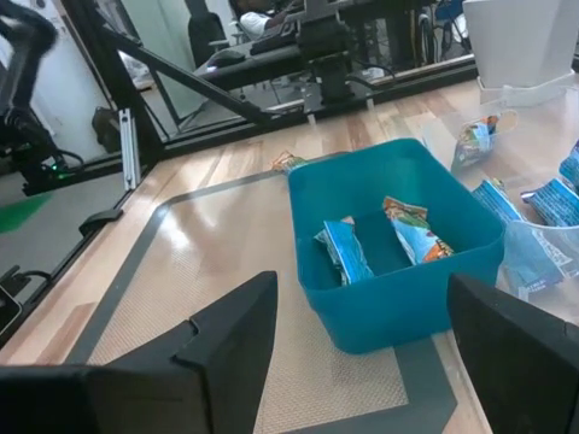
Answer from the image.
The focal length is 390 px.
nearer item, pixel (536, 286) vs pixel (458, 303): Pixel (458, 303).
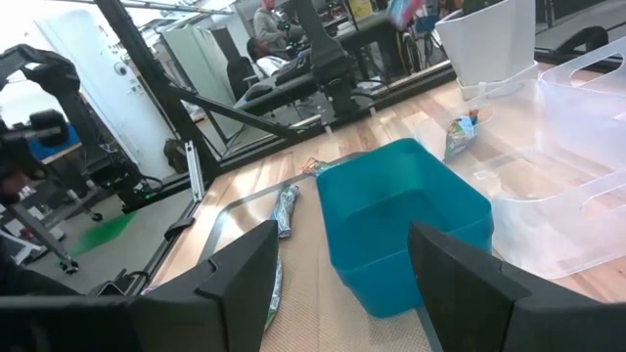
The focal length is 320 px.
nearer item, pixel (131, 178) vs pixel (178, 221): Pixel (178, 221).
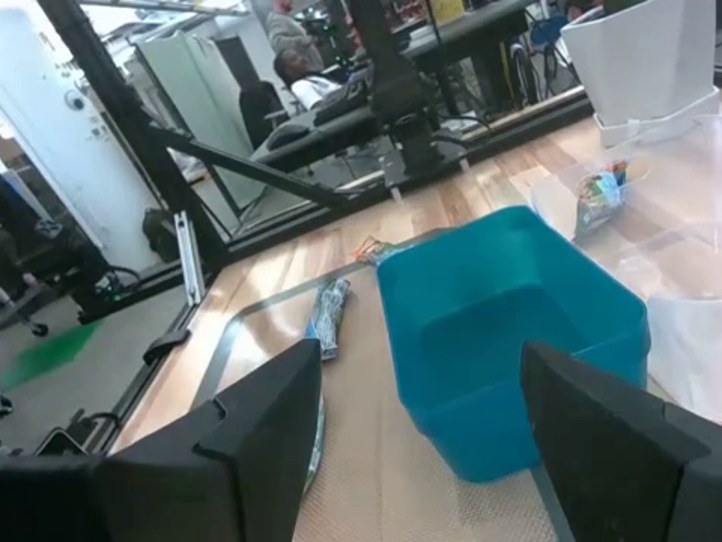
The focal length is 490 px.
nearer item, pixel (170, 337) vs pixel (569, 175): Pixel (569, 175).
